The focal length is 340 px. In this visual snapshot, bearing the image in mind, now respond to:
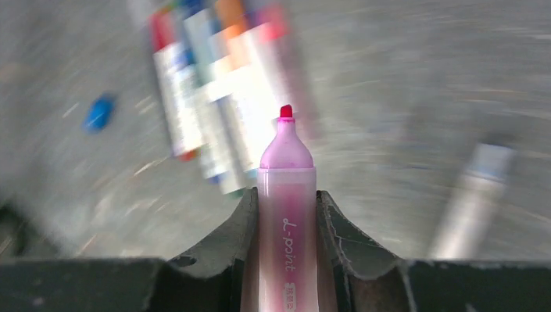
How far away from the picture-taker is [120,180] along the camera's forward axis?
0.34 metres

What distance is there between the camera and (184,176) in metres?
0.30

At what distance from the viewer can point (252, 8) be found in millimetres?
244

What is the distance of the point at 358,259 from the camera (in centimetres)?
7.4

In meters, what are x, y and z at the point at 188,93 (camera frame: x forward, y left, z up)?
(0.279, 0.070, 0.051)

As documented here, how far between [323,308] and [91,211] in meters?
0.33

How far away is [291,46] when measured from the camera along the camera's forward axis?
0.24m

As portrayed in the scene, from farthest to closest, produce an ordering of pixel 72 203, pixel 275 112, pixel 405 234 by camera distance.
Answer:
1. pixel 72 203
2. pixel 275 112
3. pixel 405 234

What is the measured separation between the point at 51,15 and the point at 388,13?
1.052ft

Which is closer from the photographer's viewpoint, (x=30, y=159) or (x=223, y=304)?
(x=223, y=304)

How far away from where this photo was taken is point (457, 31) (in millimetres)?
191

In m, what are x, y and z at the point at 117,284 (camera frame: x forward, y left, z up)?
(0.033, 0.015, -0.012)

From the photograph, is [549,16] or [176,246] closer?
[549,16]

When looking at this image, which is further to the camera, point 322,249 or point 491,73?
point 491,73

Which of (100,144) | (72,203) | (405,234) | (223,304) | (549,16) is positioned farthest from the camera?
(72,203)

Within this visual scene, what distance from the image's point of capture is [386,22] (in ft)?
0.68

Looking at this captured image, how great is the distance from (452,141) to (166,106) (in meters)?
0.22

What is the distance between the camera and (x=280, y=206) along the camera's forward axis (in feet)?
0.41

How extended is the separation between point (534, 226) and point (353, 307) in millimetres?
192

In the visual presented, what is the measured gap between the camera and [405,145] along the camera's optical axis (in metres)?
0.21

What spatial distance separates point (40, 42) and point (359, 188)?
13.68 inches

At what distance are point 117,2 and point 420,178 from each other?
28.7cm

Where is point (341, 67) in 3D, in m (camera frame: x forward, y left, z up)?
(0.224, -0.045, 0.059)
